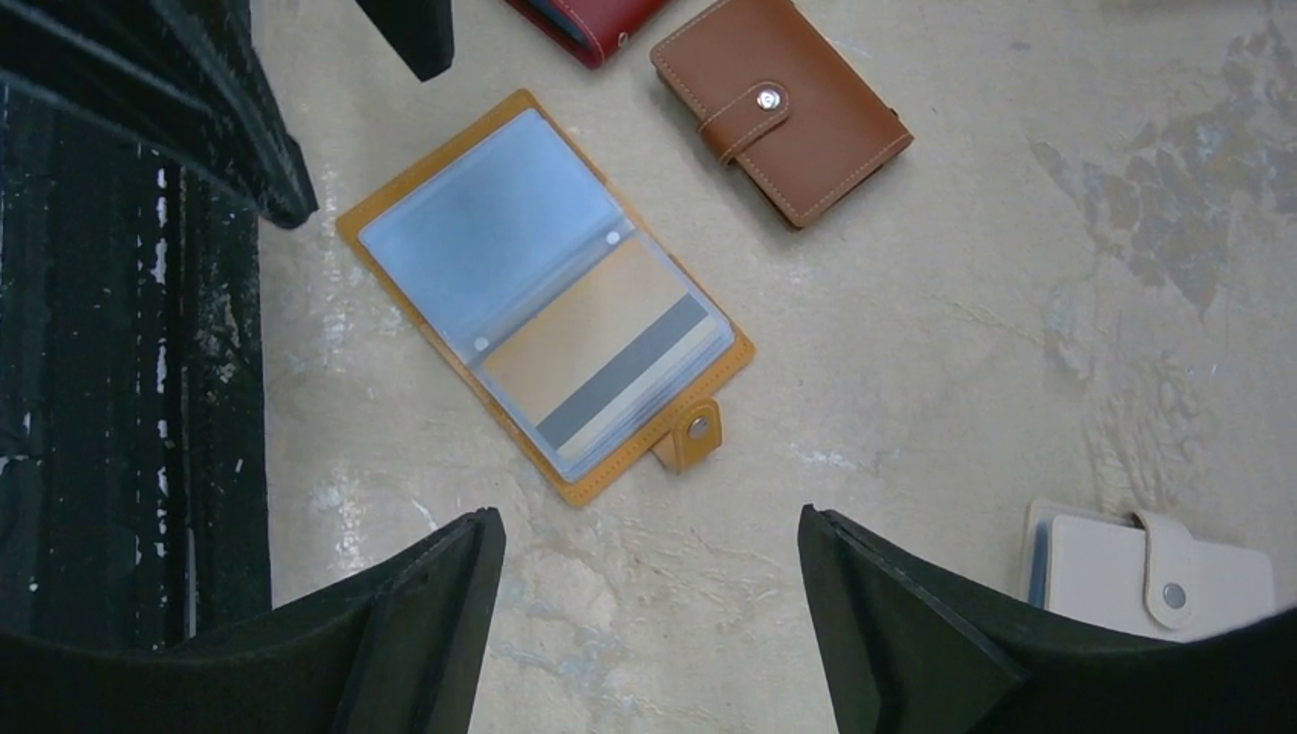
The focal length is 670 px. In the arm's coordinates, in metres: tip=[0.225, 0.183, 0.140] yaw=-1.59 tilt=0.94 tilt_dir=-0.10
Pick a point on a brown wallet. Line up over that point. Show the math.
Brown wallet: at (794, 118)
Spot straight below the gripper: (617, 526)
Gap right in the image ~ 0.076 m
Gap up in the image ~ 0.174 m
Image right, in the arm's axes = (cos(yaw), sin(yaw)) = (cos(-1.59), sin(-1.59)) = (-0.019, -1.000)
Image up, in the arm's axes = (-sin(yaw), cos(yaw)) = (1.000, -0.019)
Move = gap right * image right + gap up * image up = 0.076 * (-0.019, -1.000) + 0.174 * (1.000, -0.019) = (0.173, -0.079) m
Target = tip + move = (0.225, 0.183) + (0.173, -0.079) = (0.398, 0.104) m
Distance to move = sqrt(0.173**2 + (-0.079)**2) = 0.190 m
Lined up before moving (within 0.02 m)? 0.190 >= 0.02, so no
